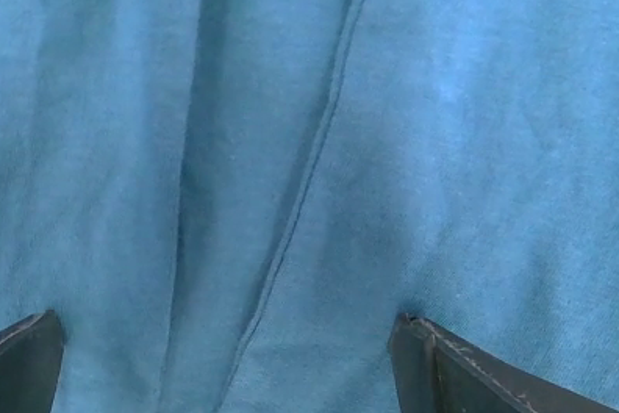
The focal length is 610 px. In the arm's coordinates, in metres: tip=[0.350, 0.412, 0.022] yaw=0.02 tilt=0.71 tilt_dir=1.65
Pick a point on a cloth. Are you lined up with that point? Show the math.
Cloth: at (230, 129)
Spot straight below the gripper: (226, 336)
Gap right in the image ≈ 0.001 m
Gap up in the image ≈ 0.048 m
Image right, in the arm's axes = (cos(yaw), sin(yaw)) = (cos(0.02), sin(0.02)) = (1.000, 0.020)
Image up, in the arm's axes = (-sin(yaw), cos(yaw)) = (-0.020, 1.000)
Move = gap right × image right + gap up × image up = 0.001 × (1.000, 0.020) + 0.048 × (-0.020, 1.000) = (0.000, 0.048) m
Goal = tip + move = (0.350, 0.412) + (0.000, 0.048) = (0.350, 0.460) m
Distance to move = √(0.000² + 0.048²) = 0.048 m
Lined up (within 0.02 m)? 0.048 ≥ 0.02, so no
